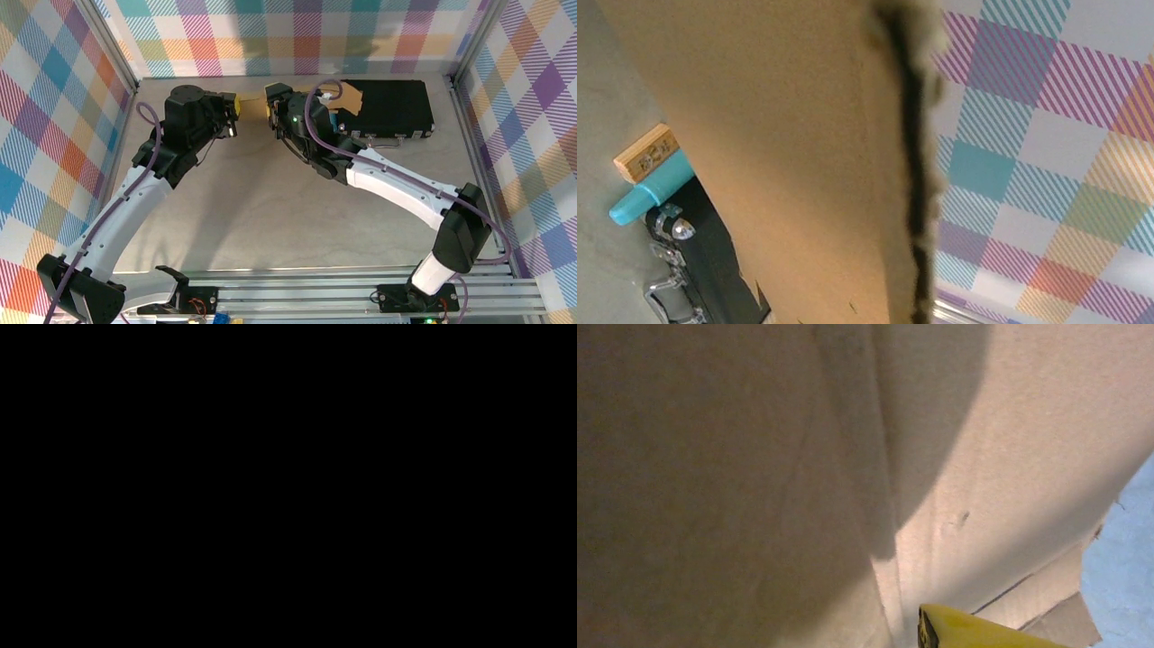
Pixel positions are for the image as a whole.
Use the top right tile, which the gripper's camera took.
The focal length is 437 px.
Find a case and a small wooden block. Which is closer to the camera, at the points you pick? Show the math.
Case: pixel (708, 274), depth ~ 49.3 cm
Small wooden block: pixel (647, 155), depth ~ 42.0 cm
Compare the depths: 42.0 < 49.3
Closer: small wooden block
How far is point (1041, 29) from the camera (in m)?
0.453
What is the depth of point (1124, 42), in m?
0.429
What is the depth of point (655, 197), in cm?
43.1
